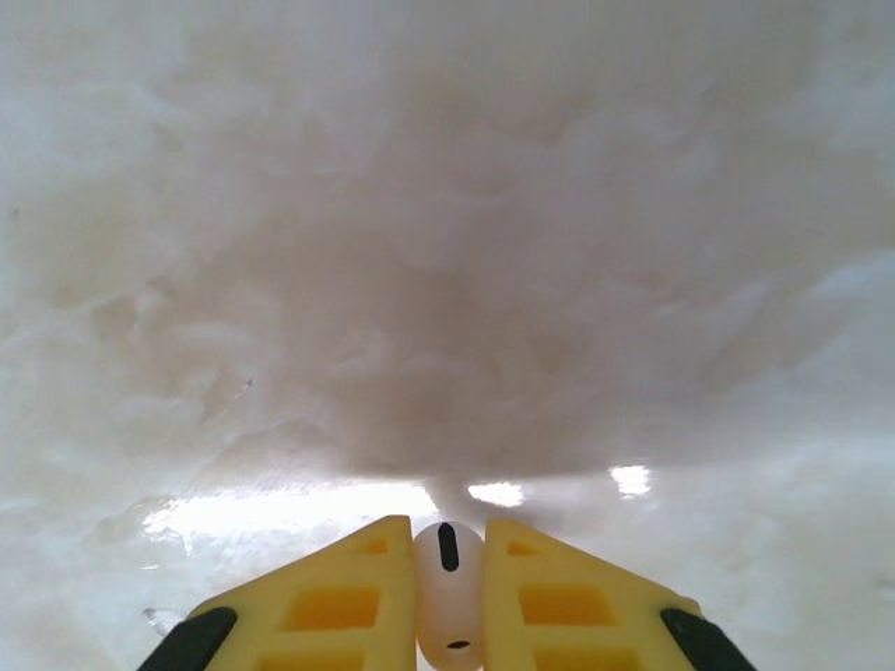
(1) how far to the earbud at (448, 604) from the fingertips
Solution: 1.0 cm.
